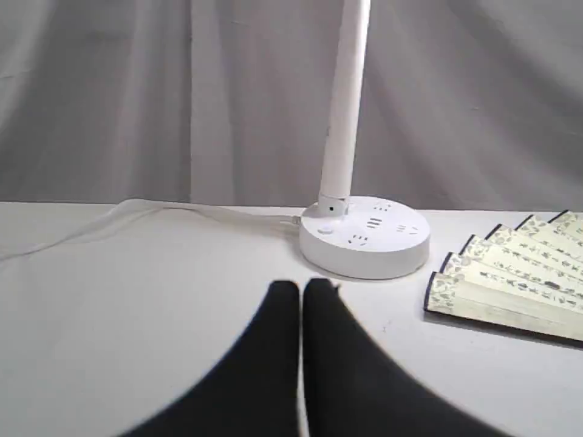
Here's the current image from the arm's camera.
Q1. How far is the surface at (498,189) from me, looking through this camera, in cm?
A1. 156

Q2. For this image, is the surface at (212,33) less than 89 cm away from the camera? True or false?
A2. False.

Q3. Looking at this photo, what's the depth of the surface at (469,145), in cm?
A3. 152

